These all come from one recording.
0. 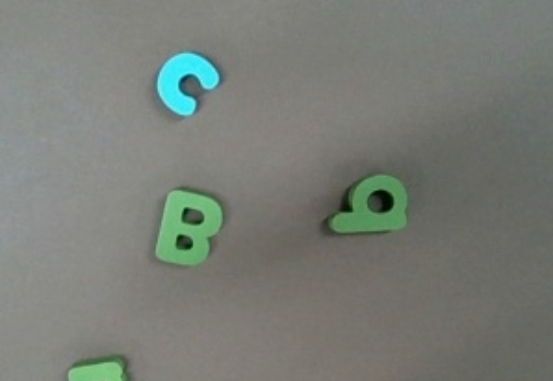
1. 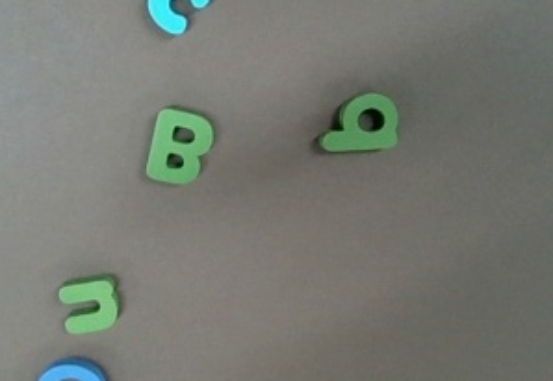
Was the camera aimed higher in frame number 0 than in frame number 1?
yes
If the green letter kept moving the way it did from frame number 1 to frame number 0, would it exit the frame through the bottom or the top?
the bottom
